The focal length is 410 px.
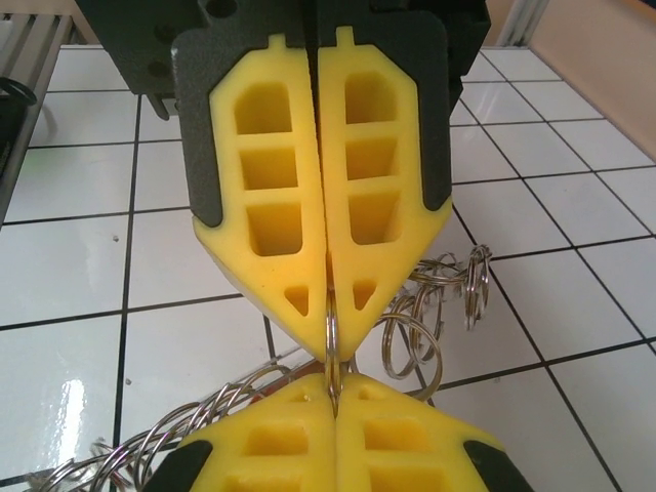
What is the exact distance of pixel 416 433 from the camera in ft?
0.230

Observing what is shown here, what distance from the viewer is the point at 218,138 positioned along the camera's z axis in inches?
3.08

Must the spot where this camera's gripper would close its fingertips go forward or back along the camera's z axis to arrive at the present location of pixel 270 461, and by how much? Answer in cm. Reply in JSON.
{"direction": "back", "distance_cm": 3.4}

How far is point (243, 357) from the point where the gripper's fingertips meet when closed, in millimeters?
203

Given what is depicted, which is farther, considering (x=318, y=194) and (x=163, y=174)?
(x=163, y=174)

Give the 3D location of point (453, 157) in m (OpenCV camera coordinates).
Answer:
(0.142, -0.105, 0.456)

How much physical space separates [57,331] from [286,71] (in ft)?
0.931

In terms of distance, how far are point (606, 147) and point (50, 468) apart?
0.636 metres

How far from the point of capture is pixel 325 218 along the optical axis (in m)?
0.081

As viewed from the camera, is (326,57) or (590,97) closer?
(326,57)

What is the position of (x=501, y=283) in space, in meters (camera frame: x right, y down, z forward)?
(0.151, 0.029, 0.350)

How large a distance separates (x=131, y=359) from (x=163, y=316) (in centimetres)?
3.6

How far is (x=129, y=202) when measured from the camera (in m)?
0.360

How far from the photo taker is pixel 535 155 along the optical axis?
47.8 centimetres

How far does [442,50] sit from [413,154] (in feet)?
0.072

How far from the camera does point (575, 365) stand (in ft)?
1.011

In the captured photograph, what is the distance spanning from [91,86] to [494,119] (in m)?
0.491

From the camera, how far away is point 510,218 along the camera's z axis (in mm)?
403

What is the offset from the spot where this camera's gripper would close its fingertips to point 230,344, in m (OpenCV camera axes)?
(-0.071, 0.033, 0.194)

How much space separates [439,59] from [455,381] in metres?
0.256

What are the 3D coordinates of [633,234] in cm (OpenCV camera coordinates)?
(31.3, -1.6, 41.0)

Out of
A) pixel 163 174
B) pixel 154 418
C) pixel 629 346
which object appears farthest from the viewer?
pixel 163 174

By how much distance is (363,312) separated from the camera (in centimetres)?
8.1

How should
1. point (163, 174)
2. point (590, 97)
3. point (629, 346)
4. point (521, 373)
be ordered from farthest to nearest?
point (590, 97) → point (163, 174) → point (629, 346) → point (521, 373)

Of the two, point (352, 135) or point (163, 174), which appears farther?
point (163, 174)

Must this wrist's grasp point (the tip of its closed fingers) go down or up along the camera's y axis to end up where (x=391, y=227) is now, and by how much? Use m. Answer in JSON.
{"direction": "up", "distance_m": 0.039}

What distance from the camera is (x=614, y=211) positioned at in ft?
1.406
